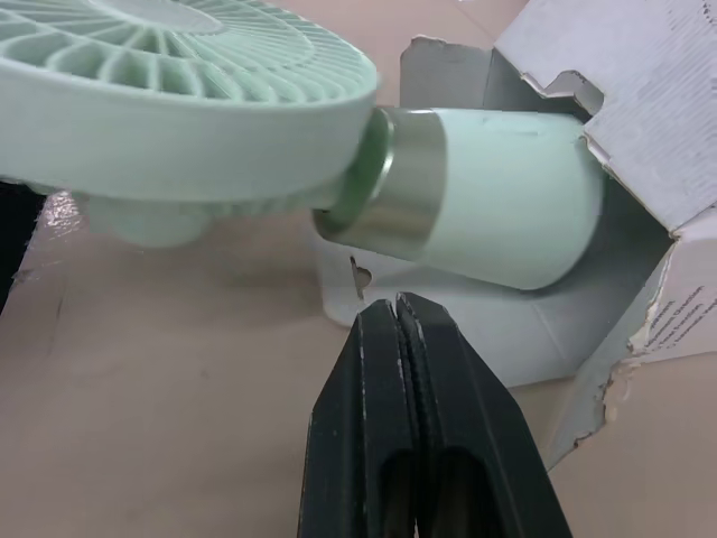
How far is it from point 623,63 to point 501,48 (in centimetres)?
6.4

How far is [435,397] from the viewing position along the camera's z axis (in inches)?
2.42

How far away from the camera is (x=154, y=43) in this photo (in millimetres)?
96

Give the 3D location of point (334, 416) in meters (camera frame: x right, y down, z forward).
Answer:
(-0.004, 0.021, 0.065)

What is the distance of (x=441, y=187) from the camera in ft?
0.431

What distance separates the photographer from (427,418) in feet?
0.200

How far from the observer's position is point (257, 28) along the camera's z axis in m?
0.133

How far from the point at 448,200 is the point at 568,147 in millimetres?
48

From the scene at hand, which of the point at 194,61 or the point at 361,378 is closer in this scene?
the point at 361,378

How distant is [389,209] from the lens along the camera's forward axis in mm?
129

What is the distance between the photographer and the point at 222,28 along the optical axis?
0.406 feet

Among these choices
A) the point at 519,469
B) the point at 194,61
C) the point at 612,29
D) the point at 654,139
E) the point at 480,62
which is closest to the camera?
the point at 519,469

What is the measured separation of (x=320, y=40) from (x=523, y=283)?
107mm

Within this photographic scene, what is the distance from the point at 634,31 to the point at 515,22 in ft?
0.202

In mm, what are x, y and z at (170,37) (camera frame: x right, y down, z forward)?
(-43, -55, 102)

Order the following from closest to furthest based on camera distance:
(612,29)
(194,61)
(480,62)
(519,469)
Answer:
(519,469) < (194,61) < (612,29) < (480,62)

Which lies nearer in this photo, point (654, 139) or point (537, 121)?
point (654, 139)

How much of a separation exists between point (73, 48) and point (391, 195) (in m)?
0.080

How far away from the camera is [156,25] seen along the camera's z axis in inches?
4.10

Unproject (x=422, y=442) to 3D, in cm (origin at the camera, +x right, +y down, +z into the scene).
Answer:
(0.9, 2.3, 6.1)

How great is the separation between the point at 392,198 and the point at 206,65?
6.0 centimetres

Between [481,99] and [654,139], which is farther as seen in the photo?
[481,99]

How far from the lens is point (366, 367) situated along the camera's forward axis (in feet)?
0.223
